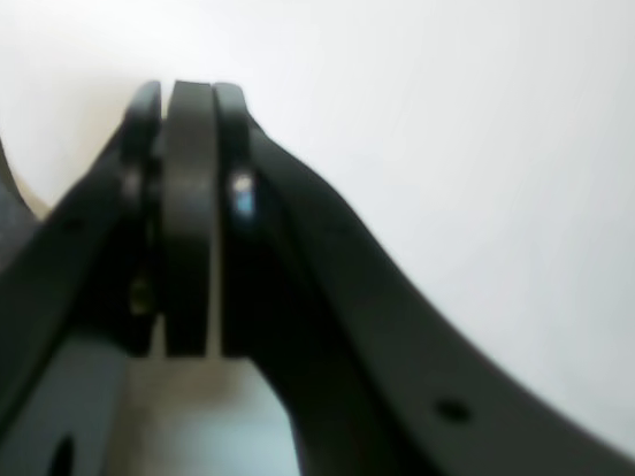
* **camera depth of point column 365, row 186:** 18.4 cm
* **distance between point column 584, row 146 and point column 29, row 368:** 18.7 cm
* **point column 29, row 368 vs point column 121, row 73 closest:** Point column 29, row 368
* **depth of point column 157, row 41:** 15.8 cm
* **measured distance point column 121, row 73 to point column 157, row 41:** 1.3 cm
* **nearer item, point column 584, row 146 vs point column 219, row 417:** Point column 219, row 417
